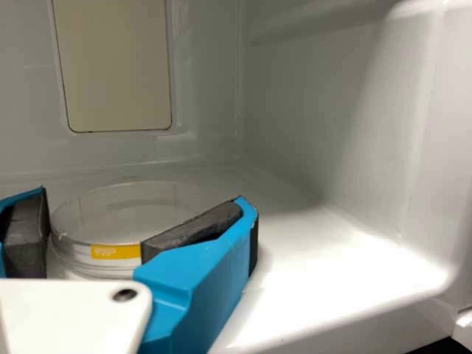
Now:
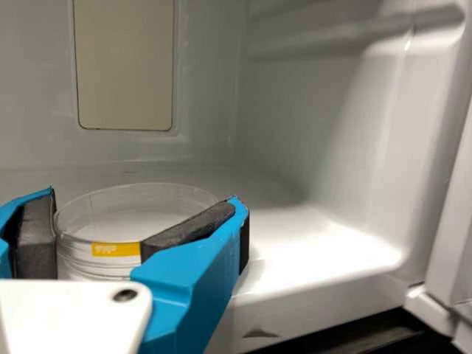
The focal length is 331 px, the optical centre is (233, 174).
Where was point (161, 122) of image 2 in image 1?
[160, 120]
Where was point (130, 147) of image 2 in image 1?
[126, 150]
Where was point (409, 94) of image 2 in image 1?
[452, 61]
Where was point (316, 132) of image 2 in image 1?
[332, 121]
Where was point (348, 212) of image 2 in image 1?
[376, 217]
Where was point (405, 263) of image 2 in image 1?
[453, 284]
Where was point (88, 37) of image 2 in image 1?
[70, 30]
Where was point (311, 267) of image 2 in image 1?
[330, 296]
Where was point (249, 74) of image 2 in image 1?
[254, 59]
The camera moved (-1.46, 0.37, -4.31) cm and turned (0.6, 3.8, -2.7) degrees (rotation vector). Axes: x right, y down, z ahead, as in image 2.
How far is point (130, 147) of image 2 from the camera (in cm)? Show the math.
Match in image 1: (126, 150)
Lens distortion: small
Corrected for the turn = (126, 150) rotated by (-0.6, -3.8, 2.7) degrees = (103, 147)
Disparity in x = 103 - 130 = -27 px
Pixels from centre = 103 - 233 = -130 px
Depth = (focal length · move right - pixels from centre · move ahead) / disparity = (331 · (-1.46) - (-130) · (-4.31)) / (-27) = (-483.26 - 560.3) / (-27) = -1043.56 / (-27) = 38.7 cm
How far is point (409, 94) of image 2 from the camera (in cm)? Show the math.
Match in image 1: (452, 61)
Lens distortion: small
Corrected for the turn = (452, 61) rotated by (-0.6, -3.8, 2.7) degrees = (426, 79)
Disparity in x = 426 - 409 = 17 px
Pixels from centre = 426 - 233 = 193 px
Depth = (focal length · move right - pixels from centre · move ahead) / disparity = (331 · (-1.46) - 193 · (-4.31)) / 17 = (-483.26 - (-831.83)) / 17 = 348.57 / 17 = 20.5 cm
